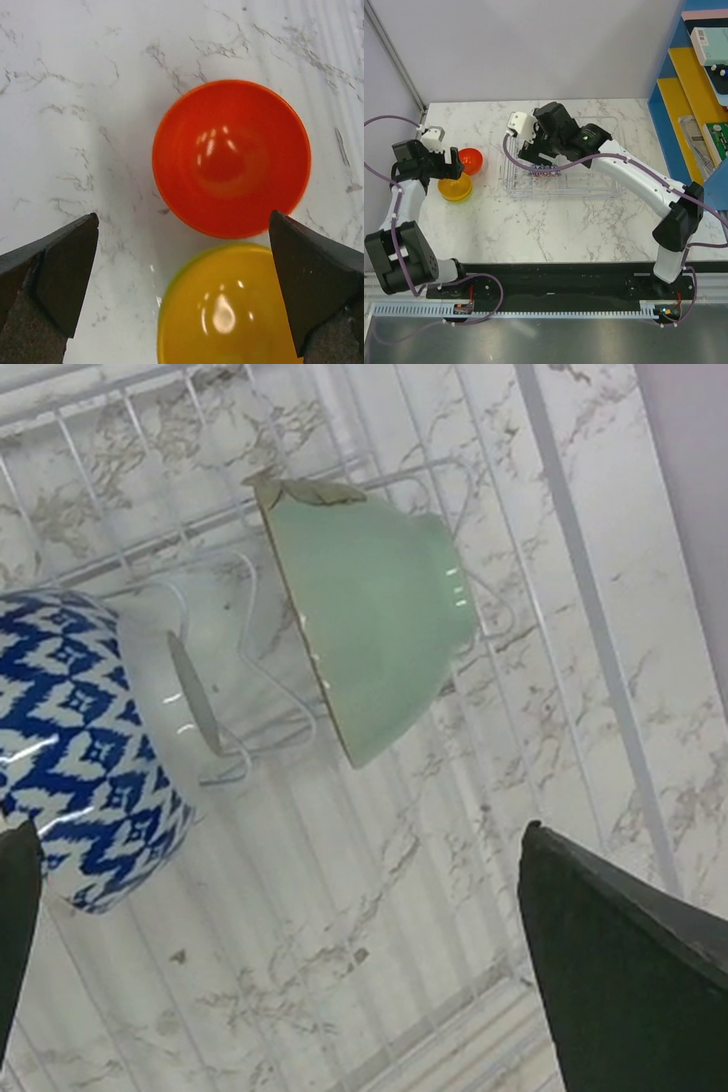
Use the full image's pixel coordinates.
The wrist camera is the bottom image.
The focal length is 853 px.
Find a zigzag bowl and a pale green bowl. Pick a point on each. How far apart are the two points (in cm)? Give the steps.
Zigzag bowl: pixel (77, 753), depth ≈ 24.4 cm
Pale green bowl: pixel (379, 624), depth ≈ 29.9 cm
Gap across the image ≈ 10.3 cm
Depth gap = 29.9 − 24.4 = 5.5 cm
Straight-line distance = √(gap across the image² + depth gap²) = √(10.3² + 5.5²) = 11.7 cm
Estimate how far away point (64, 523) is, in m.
0.364
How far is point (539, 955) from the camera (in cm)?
13.7
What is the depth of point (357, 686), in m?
0.297
